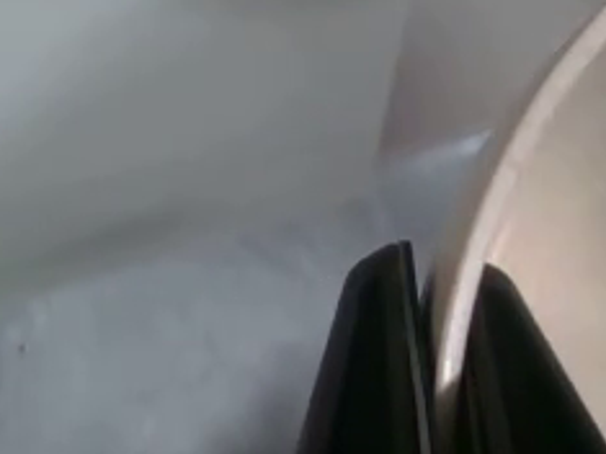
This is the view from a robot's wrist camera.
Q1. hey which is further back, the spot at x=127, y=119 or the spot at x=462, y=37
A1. spot at x=462, y=37

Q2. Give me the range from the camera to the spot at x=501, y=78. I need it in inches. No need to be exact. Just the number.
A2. 21

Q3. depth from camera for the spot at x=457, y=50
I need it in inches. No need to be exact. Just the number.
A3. 21

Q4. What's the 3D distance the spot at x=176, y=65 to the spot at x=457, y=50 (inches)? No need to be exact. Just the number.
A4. 11

